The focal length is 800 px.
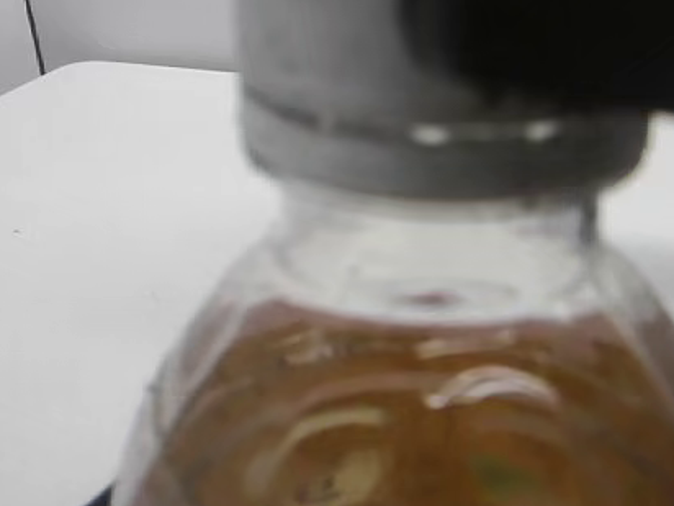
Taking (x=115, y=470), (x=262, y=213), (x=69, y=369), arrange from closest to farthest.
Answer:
1. (x=115, y=470)
2. (x=69, y=369)
3. (x=262, y=213)

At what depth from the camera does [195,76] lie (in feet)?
2.112

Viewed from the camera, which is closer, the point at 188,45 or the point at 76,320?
the point at 76,320

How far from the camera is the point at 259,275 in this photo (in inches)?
15.21

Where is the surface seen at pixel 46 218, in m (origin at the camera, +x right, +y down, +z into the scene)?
(-0.156, -0.019, 0.451)

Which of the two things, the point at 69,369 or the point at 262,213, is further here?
the point at 262,213

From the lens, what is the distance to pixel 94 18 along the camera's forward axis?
0.676 m

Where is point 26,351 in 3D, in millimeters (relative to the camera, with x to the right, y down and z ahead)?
(-129, 41, 352)

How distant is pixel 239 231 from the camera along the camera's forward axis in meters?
0.432

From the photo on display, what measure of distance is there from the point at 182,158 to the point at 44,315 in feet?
0.548

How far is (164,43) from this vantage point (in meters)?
0.665

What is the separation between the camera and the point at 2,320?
0.373 m

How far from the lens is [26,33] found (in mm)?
696

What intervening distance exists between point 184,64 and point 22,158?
0.618ft

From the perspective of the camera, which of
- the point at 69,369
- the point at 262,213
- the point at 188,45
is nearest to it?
the point at 69,369

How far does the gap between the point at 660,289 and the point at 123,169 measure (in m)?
0.317

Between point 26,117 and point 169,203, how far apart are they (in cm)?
17.6

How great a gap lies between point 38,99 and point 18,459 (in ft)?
1.217

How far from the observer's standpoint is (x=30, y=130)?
554mm

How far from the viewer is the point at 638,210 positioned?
44.1 cm

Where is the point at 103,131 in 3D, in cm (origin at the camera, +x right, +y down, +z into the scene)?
(-15.4, -8.1, 55.1)

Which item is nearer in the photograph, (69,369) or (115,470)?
(115,470)

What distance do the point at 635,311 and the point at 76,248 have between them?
10.89 inches
